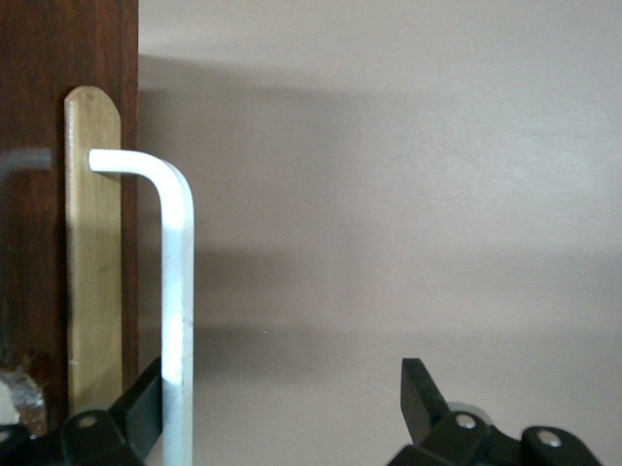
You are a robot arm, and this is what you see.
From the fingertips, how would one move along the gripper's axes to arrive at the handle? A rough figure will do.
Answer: Roughly 60 millimetres left, 91 millimetres up and 28 millimetres back.
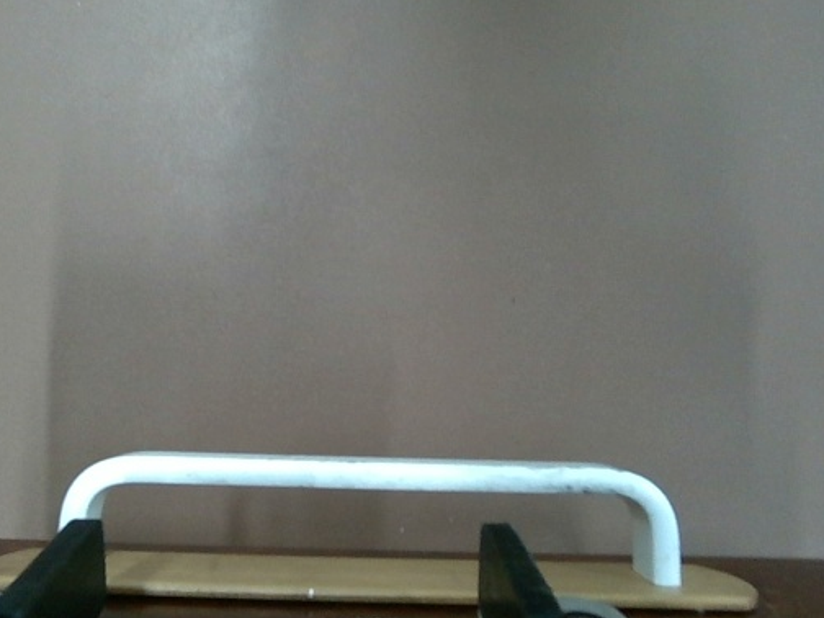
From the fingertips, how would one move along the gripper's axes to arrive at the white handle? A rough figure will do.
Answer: Roughly 100 millimetres right, 0 millimetres up and 9 millimetres forward.
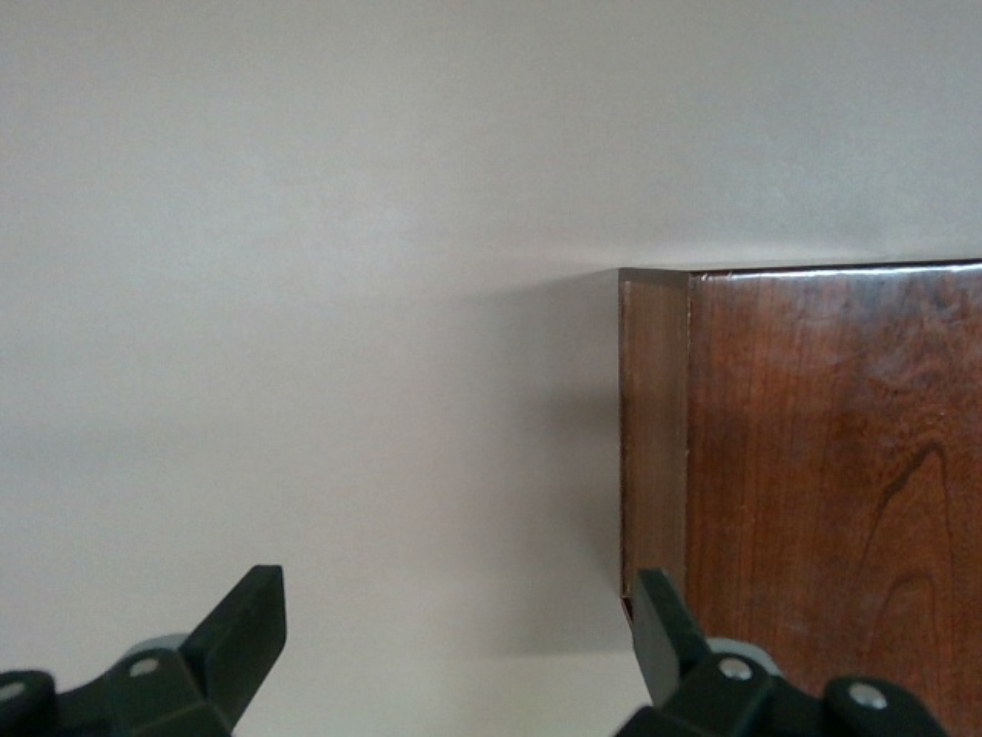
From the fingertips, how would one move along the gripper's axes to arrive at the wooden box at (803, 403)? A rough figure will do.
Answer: Roughly 203 millimetres right, 27 millimetres up and 210 millimetres forward.
